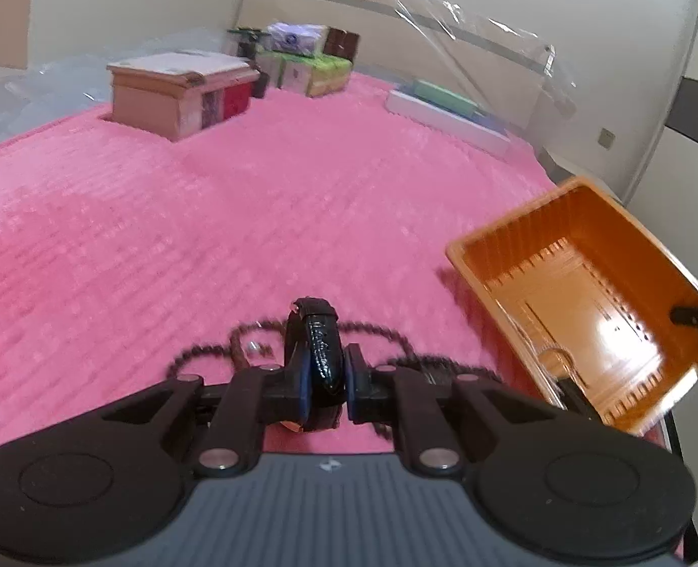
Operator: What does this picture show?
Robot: A black gripper is holding a shiny black item over a pink-covered surface, with dark beaded strands beneath it, an orange bin tilted to the right, and boxes and packages towards the back.
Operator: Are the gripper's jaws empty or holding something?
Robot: They are holding a shiny black item.
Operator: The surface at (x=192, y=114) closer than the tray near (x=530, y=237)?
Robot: No.
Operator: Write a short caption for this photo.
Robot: A black gripper holds a dark strap-like item above a pink surface.
